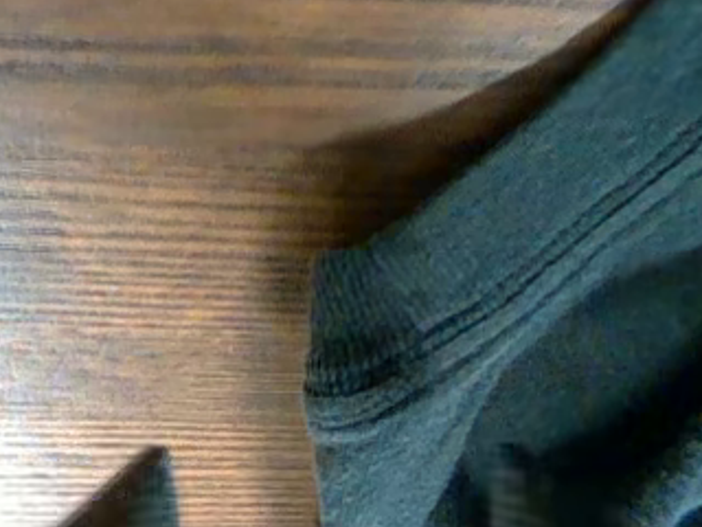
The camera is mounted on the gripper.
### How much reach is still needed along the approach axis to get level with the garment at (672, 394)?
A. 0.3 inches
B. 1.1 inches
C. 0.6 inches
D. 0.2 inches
B

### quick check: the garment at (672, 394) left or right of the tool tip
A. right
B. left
A

